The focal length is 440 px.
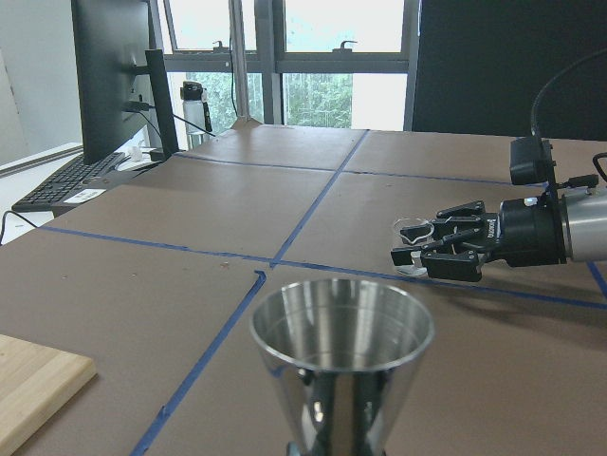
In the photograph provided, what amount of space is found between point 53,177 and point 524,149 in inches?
46.06

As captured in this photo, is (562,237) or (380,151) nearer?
(562,237)

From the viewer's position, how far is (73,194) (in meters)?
0.947

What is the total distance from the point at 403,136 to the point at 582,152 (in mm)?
423

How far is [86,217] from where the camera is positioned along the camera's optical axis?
731mm

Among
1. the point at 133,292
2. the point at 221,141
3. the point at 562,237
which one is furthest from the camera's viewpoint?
the point at 221,141

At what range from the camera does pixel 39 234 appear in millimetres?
673

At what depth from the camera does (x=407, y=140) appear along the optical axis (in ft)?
3.784

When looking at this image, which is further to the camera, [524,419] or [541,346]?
[541,346]

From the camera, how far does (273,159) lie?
1019 mm

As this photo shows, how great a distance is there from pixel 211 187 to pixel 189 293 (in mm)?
367

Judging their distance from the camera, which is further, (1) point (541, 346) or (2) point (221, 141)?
(2) point (221, 141)

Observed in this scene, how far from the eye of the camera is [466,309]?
0.485 m

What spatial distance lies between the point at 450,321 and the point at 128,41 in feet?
3.085

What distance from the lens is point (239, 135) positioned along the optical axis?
1235mm

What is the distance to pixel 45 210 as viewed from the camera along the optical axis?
1000 millimetres

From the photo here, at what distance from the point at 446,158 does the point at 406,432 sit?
776mm

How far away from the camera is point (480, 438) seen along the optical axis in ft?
1.104

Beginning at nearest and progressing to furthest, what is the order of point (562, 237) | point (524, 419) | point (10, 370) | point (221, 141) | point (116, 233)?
point (524, 419) → point (10, 370) → point (562, 237) → point (116, 233) → point (221, 141)

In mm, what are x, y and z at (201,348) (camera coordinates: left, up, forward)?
(101, -116, 434)

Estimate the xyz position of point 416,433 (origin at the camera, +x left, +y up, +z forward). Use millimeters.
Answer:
(-87, -157, 342)

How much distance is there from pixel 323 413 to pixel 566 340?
362 millimetres

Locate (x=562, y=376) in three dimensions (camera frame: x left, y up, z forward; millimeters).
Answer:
(-231, -131, 393)
